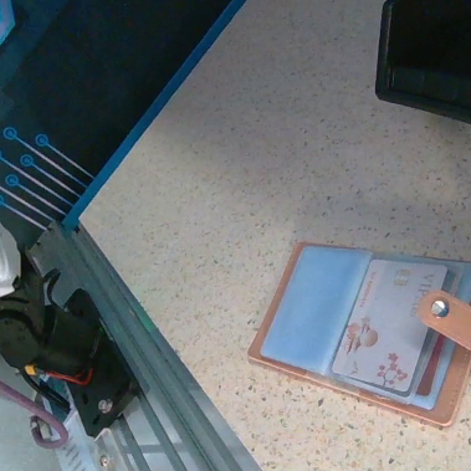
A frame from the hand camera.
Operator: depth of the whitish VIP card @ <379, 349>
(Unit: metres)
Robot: 0.311 m
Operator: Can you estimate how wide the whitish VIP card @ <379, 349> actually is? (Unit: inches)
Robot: 2.0 in
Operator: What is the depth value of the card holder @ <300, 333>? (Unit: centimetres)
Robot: 35.7 cm
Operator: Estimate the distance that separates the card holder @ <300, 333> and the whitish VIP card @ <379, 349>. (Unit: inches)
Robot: 2.5 in
